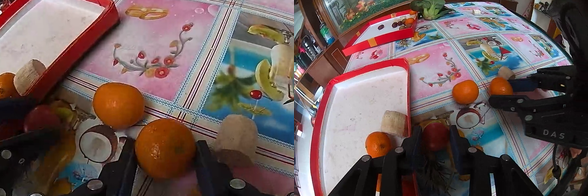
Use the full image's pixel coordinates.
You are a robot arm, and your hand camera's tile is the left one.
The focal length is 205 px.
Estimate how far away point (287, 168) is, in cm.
11.1
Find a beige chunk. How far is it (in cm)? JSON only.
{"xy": [235, 137], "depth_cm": 10.7}
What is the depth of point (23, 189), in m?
0.128
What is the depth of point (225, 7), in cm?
20.2
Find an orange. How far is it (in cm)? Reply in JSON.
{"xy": [165, 153], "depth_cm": 10.0}
